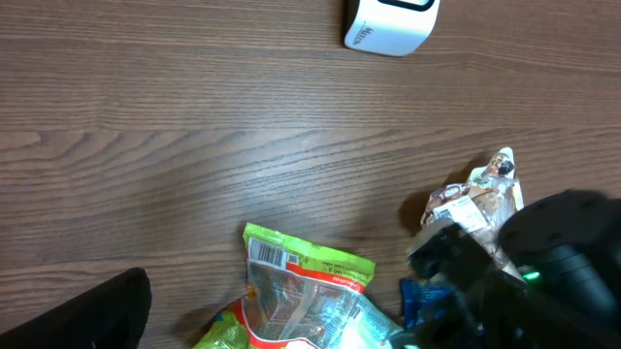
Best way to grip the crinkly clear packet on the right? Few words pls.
Gently, pinching the wrapper without crushing it.
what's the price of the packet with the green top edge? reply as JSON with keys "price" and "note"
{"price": null, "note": "can't tell from the photo"}
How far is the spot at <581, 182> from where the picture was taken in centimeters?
46.0
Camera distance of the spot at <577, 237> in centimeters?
14.3
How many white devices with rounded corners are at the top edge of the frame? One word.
One
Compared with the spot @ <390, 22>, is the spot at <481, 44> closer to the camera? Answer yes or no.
no
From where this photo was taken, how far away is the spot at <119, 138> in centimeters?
30.8
